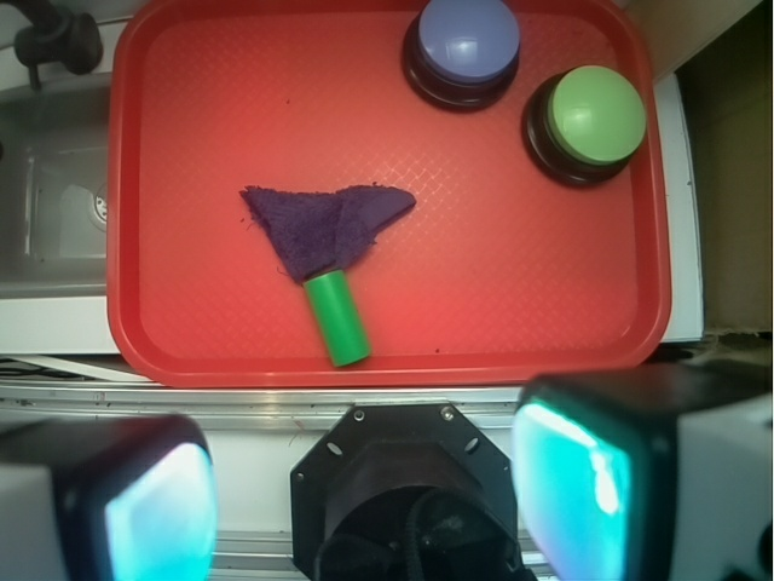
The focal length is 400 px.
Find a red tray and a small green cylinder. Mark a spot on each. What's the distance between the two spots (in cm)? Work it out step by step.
Red tray: at (532, 303), depth ≈ 29.0 cm
Small green cylinder: at (336, 320), depth ≈ 26.4 cm
Gap across the image ≈ 14.2 cm
Depth gap = 29.0 − 26.4 = 2.6 cm
Distance = √(gap across the image² + depth gap²) = √(14.2² + 2.6²) = 14.4 cm
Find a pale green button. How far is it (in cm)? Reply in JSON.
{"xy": [590, 115], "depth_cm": 26.5}
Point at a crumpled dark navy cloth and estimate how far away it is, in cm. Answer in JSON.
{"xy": [327, 224], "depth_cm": 27.1}
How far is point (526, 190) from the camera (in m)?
0.292
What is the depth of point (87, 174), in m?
0.293
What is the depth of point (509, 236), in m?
0.291
